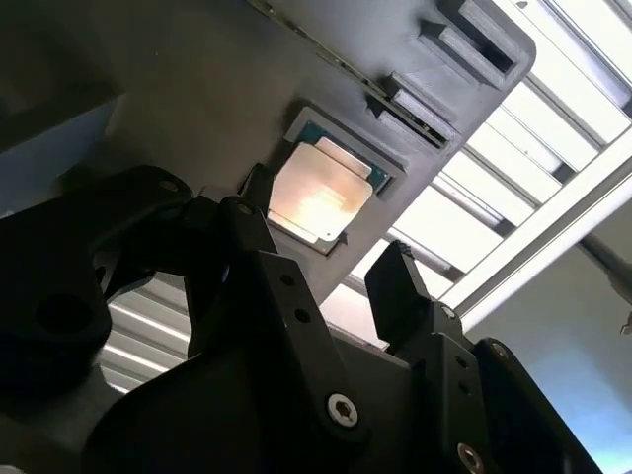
Depth-wise, of pixel (273, 66) and pixel (118, 182), the nearer is pixel (118, 182).
The distance between the lens and pixel (594, 179) is twenty centimetres.
In camera coordinates, pixel (559, 91) has a depth of eighteen centimetres.
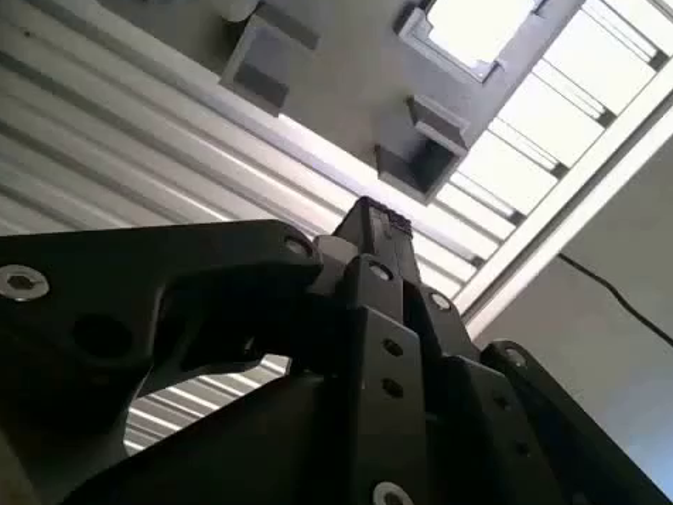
Depth-wise, of pixel (215, 266) and pixel (573, 74), the nearer is pixel (215, 266).
The distance between the lens and pixel (303, 198) is thirty-five centimetres.
In camera coordinates, pixel (272, 227) has a depth of eleven centimetres.
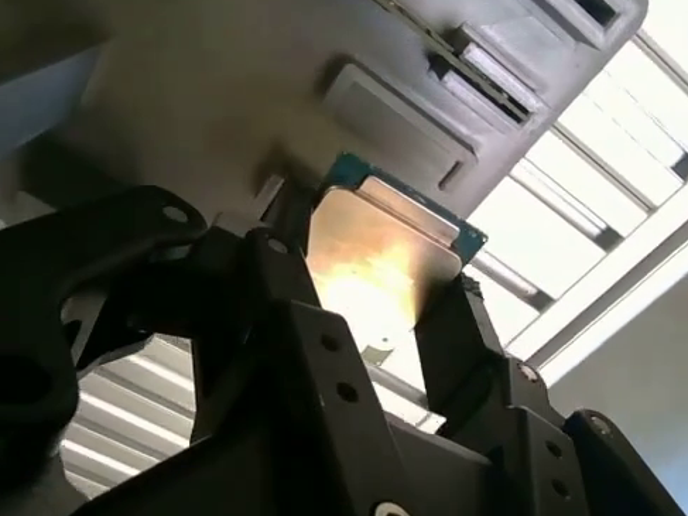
Depth-wise, of pixel (667, 279) and pixel (509, 115), the nearer is pixel (509, 115).
The distance between the lens and pixel (407, 50) is nineteen centimetres.
In camera coordinates, pixel (546, 318) has a depth of twenty-six centimetres.
